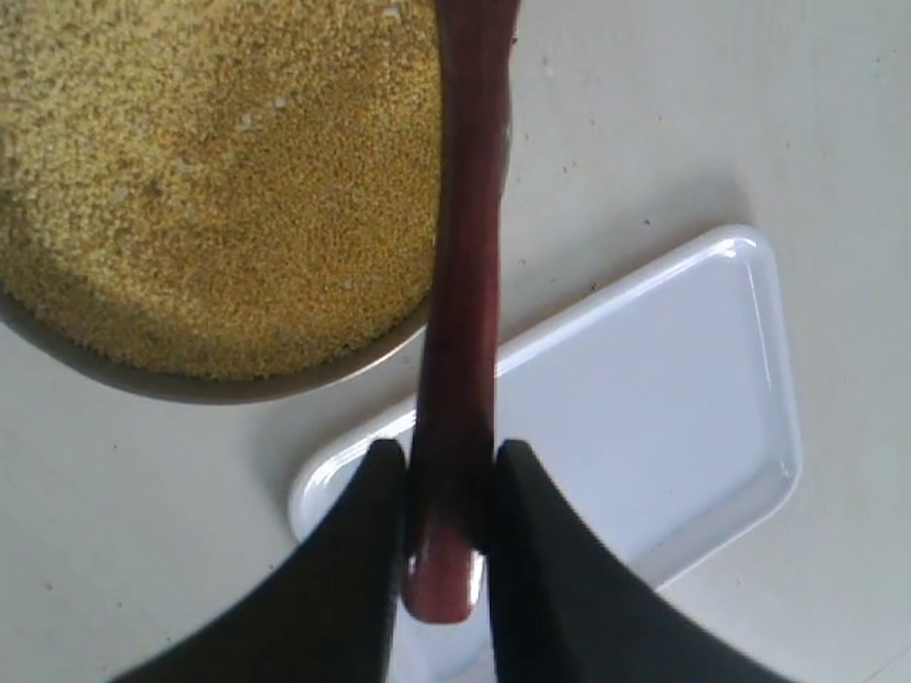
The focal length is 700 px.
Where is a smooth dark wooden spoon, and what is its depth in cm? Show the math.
Position in the image: (450, 468)
Edges: (431, 309), (497, 313)
Apparent size = sqrt((497 - 431)**2 + (313 - 309)**2) = 66 px
Actual size ~ 1.0 cm
Depth = focal length * actual size / apparent size = 700 * 1.0 / 66 = 10.6 cm
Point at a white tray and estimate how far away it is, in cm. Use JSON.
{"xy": [649, 394], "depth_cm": 36.5}
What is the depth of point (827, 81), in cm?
33.8
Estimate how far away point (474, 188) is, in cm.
11.0
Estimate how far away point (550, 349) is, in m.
0.331
